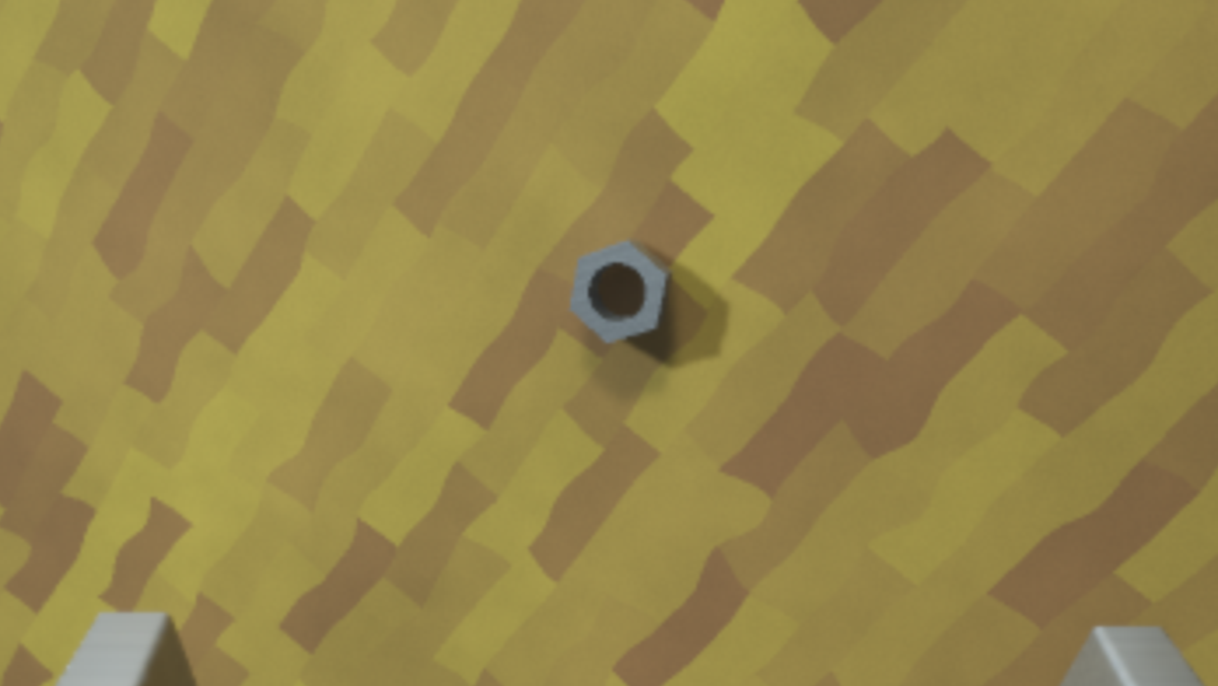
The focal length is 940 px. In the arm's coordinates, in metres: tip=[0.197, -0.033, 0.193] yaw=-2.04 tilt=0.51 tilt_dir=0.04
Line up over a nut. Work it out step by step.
Nut: pixel (600, 309)
Going straight down, the gripper lands at: (720, 451)
Offset right in the image ≈ -0.027 m
Offset up in the image ≈ 0.031 m
Image right, in the arm's axes = (cos(yaw), sin(yaw)) = (cos(-2.04), sin(-2.04)) = (-0.452, -0.892)
Image up, in the arm's axes = (-sin(yaw), cos(yaw)) = (0.892, -0.452)
Move = offset right · image right + offset up · image up = -0.027 · (-0.452, -0.892) + 0.031 · (0.892, -0.452) = (0.040, 0.010) m
Goal = tip + move = (0.197, -0.033) + (0.040, 0.010) = (0.237, -0.023) m
Distance to move = √(0.040² + 0.010²) = 0.041 m
Lined up before moving (within 0.02 m)? 0.041 ≥ 0.02, so no
